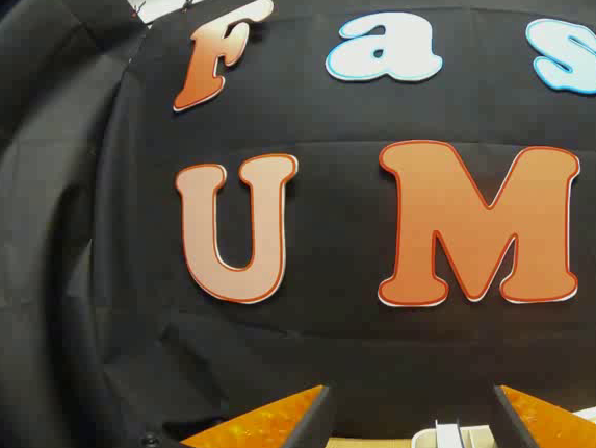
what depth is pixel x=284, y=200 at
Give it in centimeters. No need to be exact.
60 centimeters, roughly.
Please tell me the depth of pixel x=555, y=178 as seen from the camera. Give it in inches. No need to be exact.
17 inches.
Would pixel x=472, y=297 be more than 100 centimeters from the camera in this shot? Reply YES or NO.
NO
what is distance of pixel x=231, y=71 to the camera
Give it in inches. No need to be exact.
Its depth is about 27 inches.
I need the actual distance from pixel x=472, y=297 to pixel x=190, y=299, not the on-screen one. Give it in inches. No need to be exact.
That's roughly 22 inches.
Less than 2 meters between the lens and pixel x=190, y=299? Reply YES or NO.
YES
